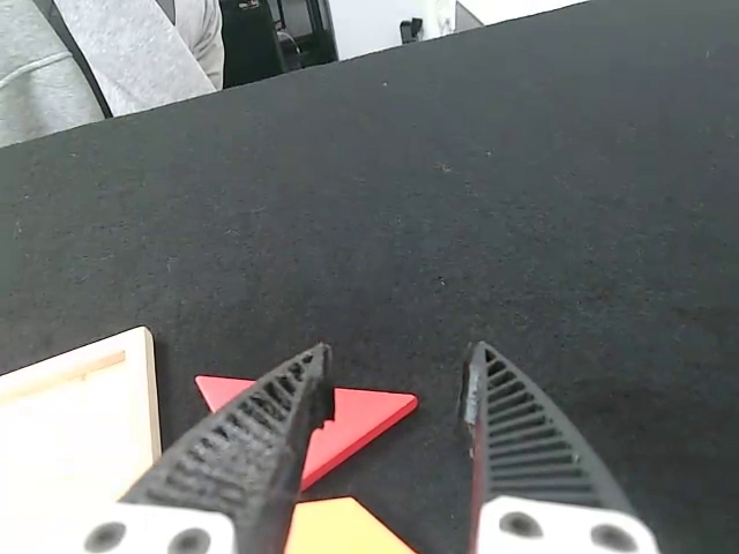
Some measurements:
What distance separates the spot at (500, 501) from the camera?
About 0.079 m from the camera.
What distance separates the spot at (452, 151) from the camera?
About 0.274 m from the camera.
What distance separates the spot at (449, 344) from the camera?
About 0.211 m from the camera.
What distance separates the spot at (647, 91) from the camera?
About 0.269 m from the camera.
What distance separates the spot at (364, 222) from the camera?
About 0.259 m from the camera.
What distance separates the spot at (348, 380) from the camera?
About 0.211 m from the camera.
